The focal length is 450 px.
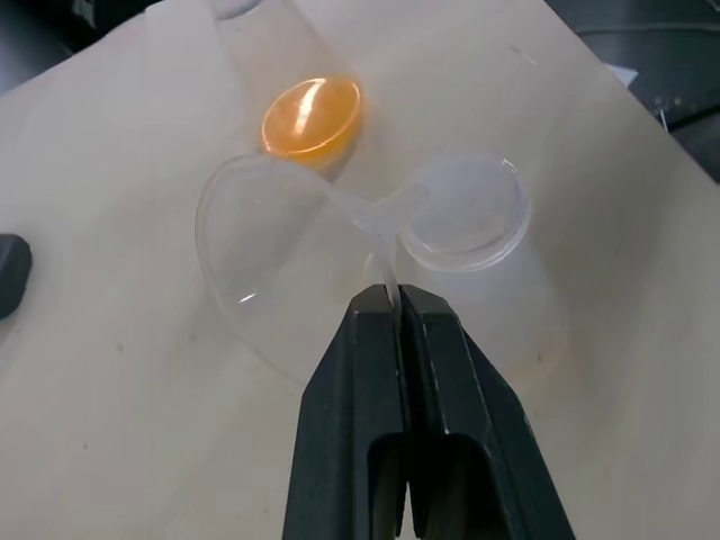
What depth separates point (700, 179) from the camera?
0.832ft

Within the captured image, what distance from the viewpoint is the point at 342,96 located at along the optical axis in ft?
1.252

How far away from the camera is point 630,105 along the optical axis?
11.75 inches

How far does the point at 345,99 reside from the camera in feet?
1.236

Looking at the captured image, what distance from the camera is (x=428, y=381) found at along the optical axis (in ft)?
0.211

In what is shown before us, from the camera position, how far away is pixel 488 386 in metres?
0.064

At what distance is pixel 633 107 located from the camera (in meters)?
0.296

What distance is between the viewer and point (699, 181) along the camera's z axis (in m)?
0.253

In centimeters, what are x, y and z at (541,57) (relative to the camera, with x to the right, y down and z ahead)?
(14.2, -16.5, 34.1)

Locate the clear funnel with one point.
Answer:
(277, 231)
